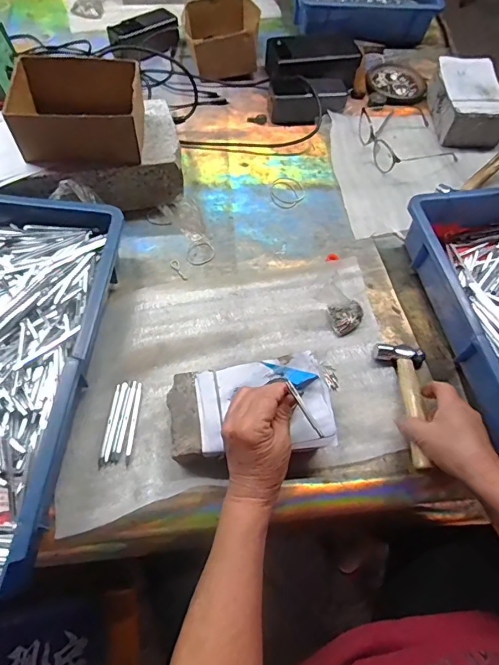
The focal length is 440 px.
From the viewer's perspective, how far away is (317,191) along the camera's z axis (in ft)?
2.218

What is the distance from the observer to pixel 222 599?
336 mm

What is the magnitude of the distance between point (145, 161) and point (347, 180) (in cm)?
30.9

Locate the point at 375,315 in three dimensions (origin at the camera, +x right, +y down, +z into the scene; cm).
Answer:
(16.4, -2.2, 57.0)

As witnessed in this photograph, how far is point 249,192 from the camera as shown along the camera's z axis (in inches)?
26.06

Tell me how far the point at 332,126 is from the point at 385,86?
17.3cm

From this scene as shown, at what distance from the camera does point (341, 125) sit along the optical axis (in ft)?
2.392

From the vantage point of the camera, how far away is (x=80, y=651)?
0.585 metres

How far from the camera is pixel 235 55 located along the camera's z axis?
763 mm

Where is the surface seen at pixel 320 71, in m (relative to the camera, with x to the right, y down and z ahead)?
(0.121, -0.446, 0.747)

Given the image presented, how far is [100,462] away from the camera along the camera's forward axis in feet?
1.486

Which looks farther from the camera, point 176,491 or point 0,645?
point 0,645

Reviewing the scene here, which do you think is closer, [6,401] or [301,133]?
[6,401]

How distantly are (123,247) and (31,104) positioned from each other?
8.27 inches

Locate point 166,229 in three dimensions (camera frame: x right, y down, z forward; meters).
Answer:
(-0.116, -0.145, 0.615)

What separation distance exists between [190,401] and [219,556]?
0.152 m

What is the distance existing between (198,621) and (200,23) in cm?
96.5

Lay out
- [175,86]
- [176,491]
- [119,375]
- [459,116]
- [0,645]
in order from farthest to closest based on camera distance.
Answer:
[175,86] → [459,116] → [0,645] → [119,375] → [176,491]

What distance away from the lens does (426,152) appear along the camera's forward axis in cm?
72.4

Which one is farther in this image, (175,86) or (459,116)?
(175,86)

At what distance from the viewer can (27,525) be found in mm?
360

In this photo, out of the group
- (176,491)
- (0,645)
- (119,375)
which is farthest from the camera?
(0,645)

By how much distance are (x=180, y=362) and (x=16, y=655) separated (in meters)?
0.451
